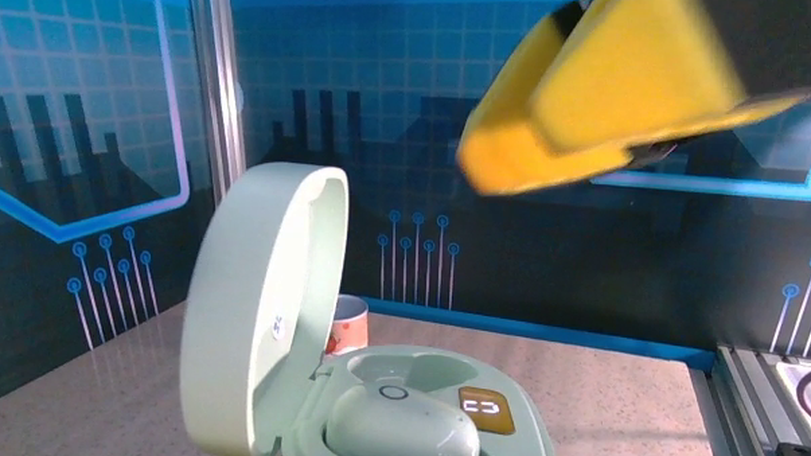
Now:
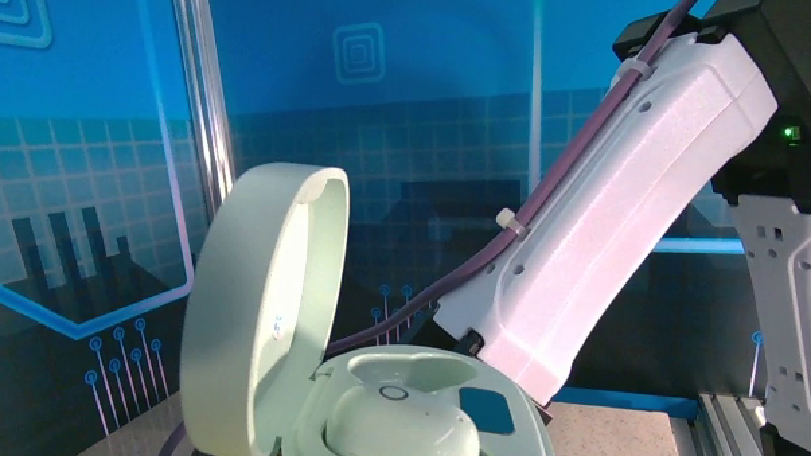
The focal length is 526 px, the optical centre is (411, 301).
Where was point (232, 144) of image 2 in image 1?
[235, 43]
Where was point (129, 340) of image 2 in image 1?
[117, 250]
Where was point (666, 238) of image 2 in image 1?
[705, 177]
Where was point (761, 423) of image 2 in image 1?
[784, 379]
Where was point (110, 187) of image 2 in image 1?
[98, 74]
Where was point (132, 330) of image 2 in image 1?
[120, 238]
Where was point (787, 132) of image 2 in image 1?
out of view
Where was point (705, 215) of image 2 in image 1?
[752, 154]
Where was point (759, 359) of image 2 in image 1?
[786, 314]
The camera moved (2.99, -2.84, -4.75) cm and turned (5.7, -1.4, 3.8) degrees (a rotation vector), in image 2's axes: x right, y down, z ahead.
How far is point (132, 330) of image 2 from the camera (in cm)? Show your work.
Match in image 1: (120, 238)
Lens distortion: small
With the camera's turn undone = (120, 238) rotated by (-5.7, 1.4, -3.8) degrees = (136, 310)
Disparity in y = 310 - 330 = -20 px
Pixels from centre = 310 - 301 = 9 px
Depth = (focal length * move down - pixels from centre * move ahead) / disparity = (526 * (-2.84) - 9 * (-4.75)) / (-20) = (-1493.84 - (-42.75)) / (-20) = -1451.09 / (-20) = 72.6 cm
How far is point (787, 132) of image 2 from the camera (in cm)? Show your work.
Match in image 1: out of view, so can't triangulate
Depth by eye ~ 25.3 cm
